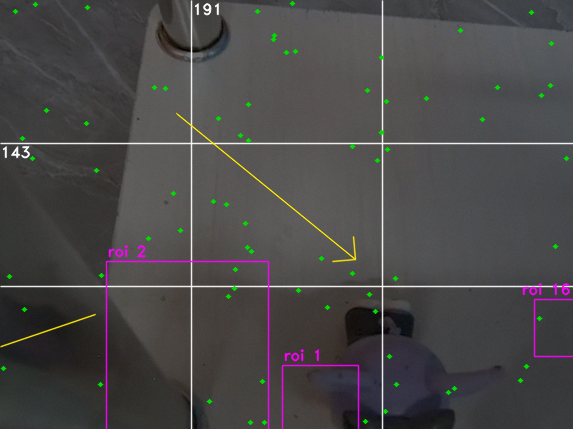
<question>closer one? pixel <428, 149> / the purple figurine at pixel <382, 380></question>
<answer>the purple figurine at pixel <382, 380></answer>
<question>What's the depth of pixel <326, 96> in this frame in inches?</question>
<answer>9.0 inches</answer>
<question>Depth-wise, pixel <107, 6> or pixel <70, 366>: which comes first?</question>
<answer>pixel <70, 366></answer>
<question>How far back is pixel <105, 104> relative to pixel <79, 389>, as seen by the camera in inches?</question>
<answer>8.6 inches</answer>
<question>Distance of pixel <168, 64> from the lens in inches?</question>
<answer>9.2 inches</answer>
